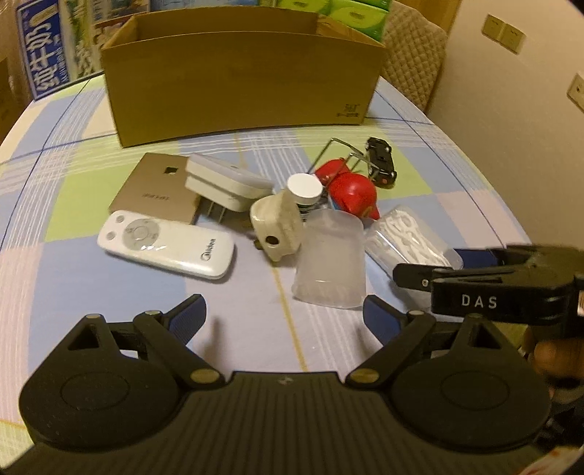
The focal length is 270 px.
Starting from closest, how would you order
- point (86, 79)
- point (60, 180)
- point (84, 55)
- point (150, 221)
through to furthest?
point (150, 221), point (60, 180), point (84, 55), point (86, 79)

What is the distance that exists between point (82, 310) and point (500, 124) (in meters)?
1.07

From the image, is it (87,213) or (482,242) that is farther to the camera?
(482,242)

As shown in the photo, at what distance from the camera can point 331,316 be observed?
0.643ft

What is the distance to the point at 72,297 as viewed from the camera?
0.543 feet

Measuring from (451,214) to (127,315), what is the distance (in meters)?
0.35

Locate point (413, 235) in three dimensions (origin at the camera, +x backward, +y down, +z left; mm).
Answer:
(-220, 3, -112)

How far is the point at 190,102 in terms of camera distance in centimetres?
26.1

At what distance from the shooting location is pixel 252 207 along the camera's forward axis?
195 mm

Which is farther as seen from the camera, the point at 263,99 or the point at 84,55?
the point at 84,55

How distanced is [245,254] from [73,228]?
0.17 meters

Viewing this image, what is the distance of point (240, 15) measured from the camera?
0.34 meters

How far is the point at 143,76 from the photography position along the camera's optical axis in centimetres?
21.3

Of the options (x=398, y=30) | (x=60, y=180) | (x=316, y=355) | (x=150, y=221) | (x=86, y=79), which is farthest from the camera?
(x=398, y=30)

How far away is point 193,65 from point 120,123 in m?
0.10

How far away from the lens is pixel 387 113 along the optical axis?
0.42 m

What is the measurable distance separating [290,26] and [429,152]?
325 mm

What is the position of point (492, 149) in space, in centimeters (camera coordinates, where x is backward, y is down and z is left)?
(-69.5, -28.0, -70.0)

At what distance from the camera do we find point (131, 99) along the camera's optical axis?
0.751 ft

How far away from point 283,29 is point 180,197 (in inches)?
14.82

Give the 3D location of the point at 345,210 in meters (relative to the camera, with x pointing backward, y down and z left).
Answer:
(-0.223, -0.018, -0.050)

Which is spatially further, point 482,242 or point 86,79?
point 86,79

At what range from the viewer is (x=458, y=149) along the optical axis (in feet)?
1.32
